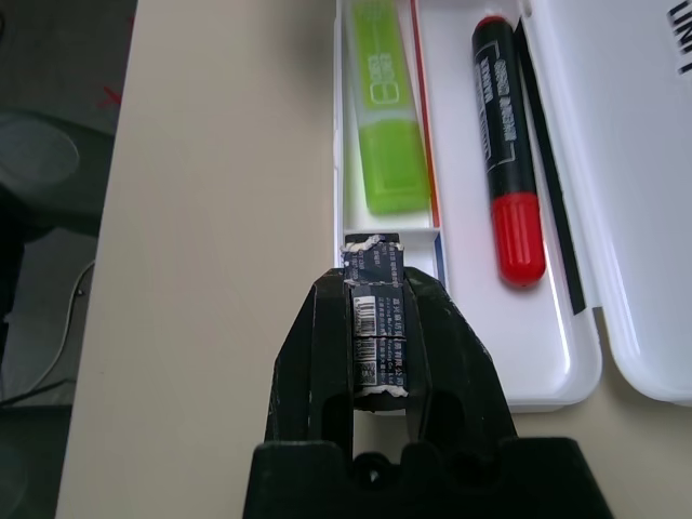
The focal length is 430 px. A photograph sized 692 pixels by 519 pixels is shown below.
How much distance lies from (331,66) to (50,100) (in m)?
1.25

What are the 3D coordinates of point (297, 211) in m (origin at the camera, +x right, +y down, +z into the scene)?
(-0.017, -0.020, 0.175)

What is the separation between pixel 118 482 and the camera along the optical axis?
0.463 ft

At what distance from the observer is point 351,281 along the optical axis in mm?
105

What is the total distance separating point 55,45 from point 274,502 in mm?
1524

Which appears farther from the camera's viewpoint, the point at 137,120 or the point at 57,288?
the point at 57,288

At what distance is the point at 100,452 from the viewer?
145 mm

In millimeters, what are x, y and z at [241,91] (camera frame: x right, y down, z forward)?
(-45, -78, 198)

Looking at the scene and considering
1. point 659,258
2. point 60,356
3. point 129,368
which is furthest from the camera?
point 60,356

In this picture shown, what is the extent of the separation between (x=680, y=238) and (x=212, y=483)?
0.546ft

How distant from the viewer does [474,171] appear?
6.86 inches

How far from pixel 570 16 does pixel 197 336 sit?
0.20 meters

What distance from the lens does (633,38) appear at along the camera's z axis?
0.15 meters

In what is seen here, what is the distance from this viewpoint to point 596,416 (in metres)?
0.14

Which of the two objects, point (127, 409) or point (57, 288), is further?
point (57, 288)

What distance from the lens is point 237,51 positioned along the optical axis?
206mm

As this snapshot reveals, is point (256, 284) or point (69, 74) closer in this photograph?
point (256, 284)

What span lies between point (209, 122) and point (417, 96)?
3.71 inches

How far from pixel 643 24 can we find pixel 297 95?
0.13 meters

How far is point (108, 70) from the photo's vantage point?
1153 millimetres

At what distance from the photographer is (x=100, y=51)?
1.18 meters

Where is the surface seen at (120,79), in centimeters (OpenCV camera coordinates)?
(-58.7, -48.4, 114.0)

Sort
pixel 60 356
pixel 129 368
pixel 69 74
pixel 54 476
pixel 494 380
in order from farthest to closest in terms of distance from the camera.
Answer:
1. pixel 69 74
2. pixel 60 356
3. pixel 54 476
4. pixel 129 368
5. pixel 494 380
